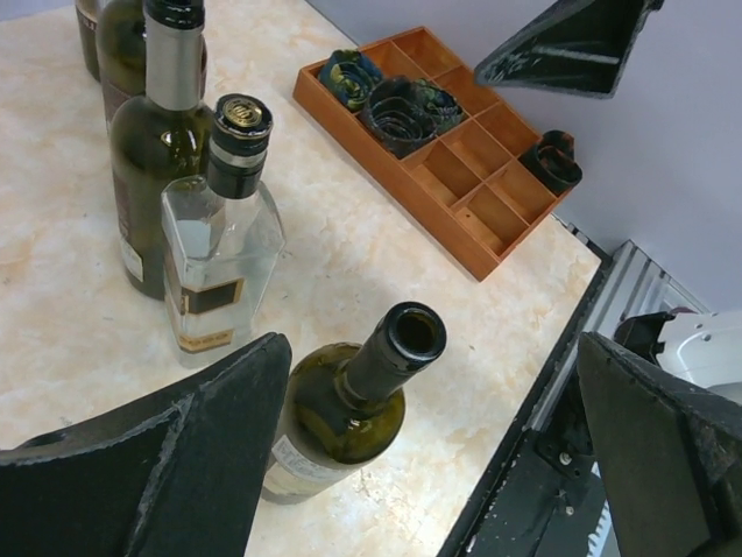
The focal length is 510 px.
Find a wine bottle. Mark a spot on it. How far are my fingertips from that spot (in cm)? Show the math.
Where the fingertips would meet: at (431, 345), depth ≈ 14.9 cm
Wine bottle: at (341, 416), depth ≈ 27.4 cm
Forward = object depth − fingertip depth = 27.4 − 14.9 = 12.5 cm
Right of the fingertips ≈ -4.9 cm
Down from the fingertips ≈ 5.5 cm
Straight-line distance = √(forward² + right² + down²) = √(12.5² + (-4.9)² + 5.5²) = 14.5 cm
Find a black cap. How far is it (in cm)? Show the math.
Location: (242, 115)
Edges: (234, 154), (249, 96)
Apparent size = √((249 − 234)² + (154 − 96)²) = 60 px
Physical size ≈ 3.1 cm
Distance = focal length × physical size / apparent size = 510 × 3.1 / 60 = 26.4 cm
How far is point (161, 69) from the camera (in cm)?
28.0
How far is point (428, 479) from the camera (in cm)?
49.0
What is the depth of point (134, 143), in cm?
31.4
